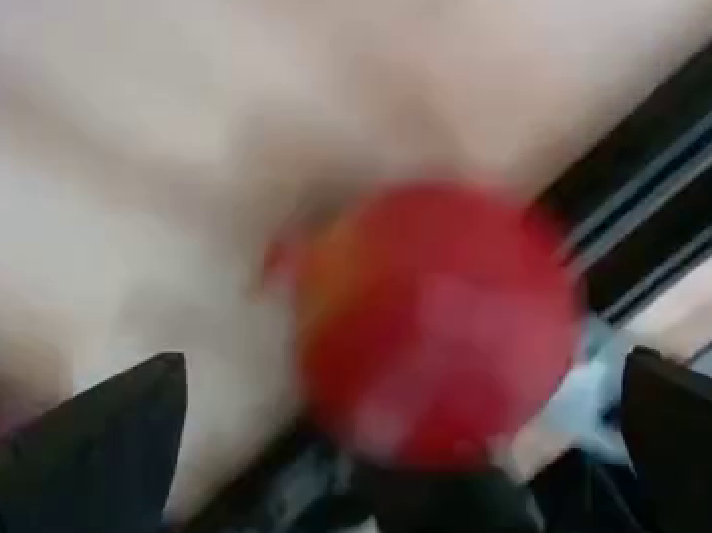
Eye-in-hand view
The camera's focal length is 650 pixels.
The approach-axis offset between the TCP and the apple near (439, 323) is 1.7 inches.
